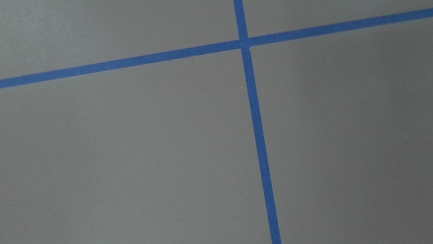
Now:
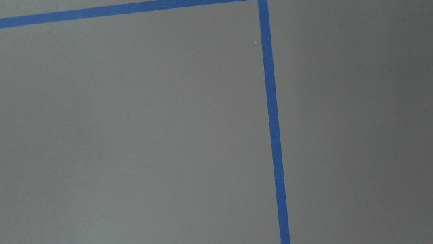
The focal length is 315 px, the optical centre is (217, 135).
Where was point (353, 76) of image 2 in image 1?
[335, 113]
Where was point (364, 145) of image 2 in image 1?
[352, 178]
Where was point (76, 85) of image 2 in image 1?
[76, 137]
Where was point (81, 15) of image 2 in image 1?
[79, 71]
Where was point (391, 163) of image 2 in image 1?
[378, 193]
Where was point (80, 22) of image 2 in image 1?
[78, 78]
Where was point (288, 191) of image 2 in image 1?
[282, 226]
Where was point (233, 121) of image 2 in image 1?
[225, 161]
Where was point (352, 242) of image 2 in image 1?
out of view
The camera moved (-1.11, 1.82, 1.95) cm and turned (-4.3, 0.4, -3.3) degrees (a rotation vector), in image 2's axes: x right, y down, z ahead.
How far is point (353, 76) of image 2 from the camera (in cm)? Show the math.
In image 1: (335, 113)
Lens distortion: small
Corrected for the turn = (335, 113) rotated by (4.3, -0.4, 3.3) degrees = (335, 96)
Shift in y = 96 − 76 = 20 px
Pixels from centre = 96 − 135 = -39 px
Depth = (focal length × move down − pixels from centre × move ahead) ÷ shift = (315 × 1.82 − (-39) × 1.95) ÷ 20 = (573.3 − (-76.05)) ÷ 20 = 649.35 ÷ 20 = 32.5 cm
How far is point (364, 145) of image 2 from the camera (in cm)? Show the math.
In image 1: (352, 178)
Lens distortion: small
Corrected for the turn = (352, 178) rotated by (4.3, -0.4, 3.3) degrees = (346, 162)
Shift in x = 346 − 364 = -18 px
Pixels from centre = 346 − 217 = 129 px
Depth = (focal length × move right − pixels from centre × move ahead) ÷ shift = (315 × (-1.11) − 129 × 1.95) ÷ (-18) = (-349.65 − 251.55) ÷ (-18) = -601.2 ÷ (-18) = 33.4 cm
